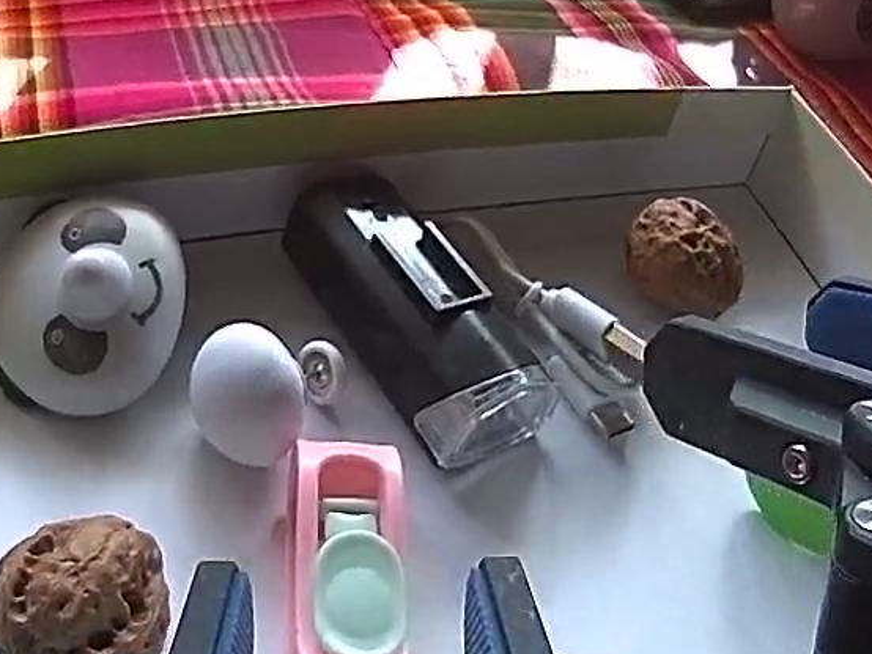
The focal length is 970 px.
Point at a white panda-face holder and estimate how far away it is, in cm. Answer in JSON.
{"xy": [87, 291], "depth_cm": 17.4}
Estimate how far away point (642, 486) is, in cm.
19.1
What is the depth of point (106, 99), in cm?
24.8
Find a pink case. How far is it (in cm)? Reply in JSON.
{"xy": [332, 469], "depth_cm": 16.4}
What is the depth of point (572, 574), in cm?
17.6
